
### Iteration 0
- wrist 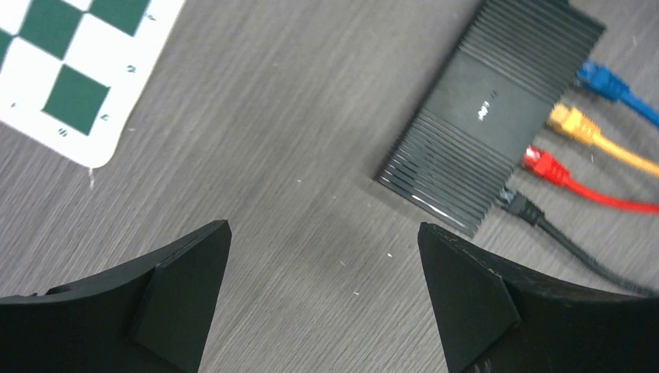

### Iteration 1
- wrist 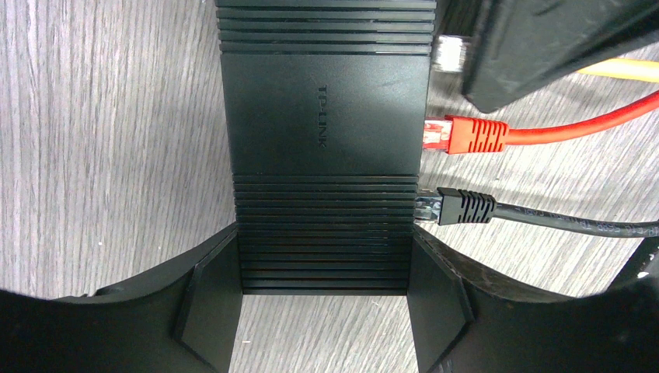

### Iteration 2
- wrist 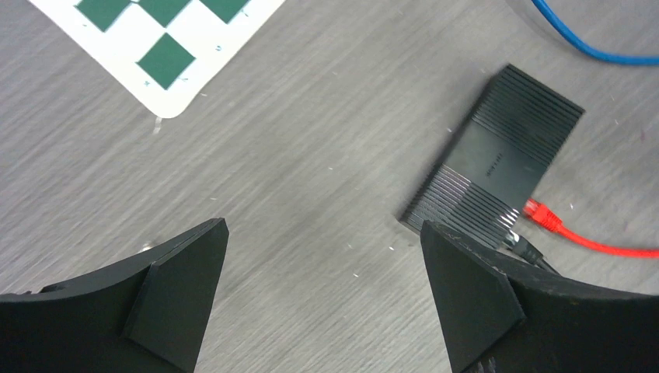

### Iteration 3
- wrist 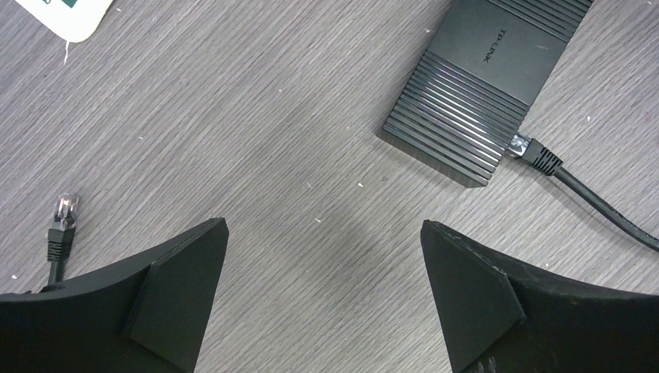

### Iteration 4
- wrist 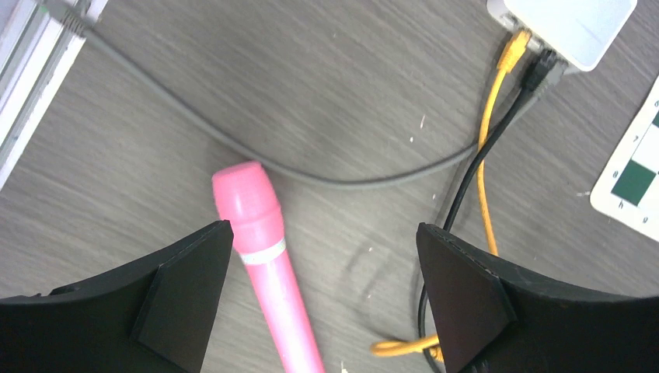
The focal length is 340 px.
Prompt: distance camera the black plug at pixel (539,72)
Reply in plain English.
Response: That's 10.9 in.

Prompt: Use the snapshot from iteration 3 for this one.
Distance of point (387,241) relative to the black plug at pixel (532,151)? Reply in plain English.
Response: approx 3.8 in

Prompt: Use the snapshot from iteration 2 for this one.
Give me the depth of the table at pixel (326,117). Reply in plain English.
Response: Somewhere near 10.6 in.

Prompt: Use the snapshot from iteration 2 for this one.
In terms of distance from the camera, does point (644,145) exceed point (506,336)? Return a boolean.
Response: true

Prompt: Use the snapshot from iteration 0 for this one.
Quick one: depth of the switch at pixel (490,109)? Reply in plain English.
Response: About 7.5 in.

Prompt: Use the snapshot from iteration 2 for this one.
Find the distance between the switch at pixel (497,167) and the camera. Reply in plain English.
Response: Roughly 9.3 in.

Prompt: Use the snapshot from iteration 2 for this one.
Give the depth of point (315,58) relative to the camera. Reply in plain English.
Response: Around 10.8 in.

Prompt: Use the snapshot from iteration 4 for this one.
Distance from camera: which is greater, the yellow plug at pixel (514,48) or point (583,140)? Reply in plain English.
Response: Point (583,140) is further away.

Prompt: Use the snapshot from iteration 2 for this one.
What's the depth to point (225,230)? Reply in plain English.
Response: Depth: 6.0 in.

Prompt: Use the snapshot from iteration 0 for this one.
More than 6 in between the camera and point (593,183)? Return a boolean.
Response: true

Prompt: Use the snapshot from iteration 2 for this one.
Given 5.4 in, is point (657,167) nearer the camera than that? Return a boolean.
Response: false

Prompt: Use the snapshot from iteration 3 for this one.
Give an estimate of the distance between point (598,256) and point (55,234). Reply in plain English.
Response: Around 13.4 in.

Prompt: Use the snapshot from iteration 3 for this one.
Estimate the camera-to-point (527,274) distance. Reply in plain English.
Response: I'd say 3.3 in.

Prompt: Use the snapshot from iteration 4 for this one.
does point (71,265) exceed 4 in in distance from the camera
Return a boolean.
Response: true

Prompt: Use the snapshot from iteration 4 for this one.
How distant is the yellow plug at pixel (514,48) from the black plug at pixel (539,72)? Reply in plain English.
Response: Estimated: 1.2 in.

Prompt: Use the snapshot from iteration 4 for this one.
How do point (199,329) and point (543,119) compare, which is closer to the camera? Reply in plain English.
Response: The nearer one is point (199,329).

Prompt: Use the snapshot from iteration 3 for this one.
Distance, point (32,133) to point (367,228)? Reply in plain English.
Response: Best guess: 9.1 in.

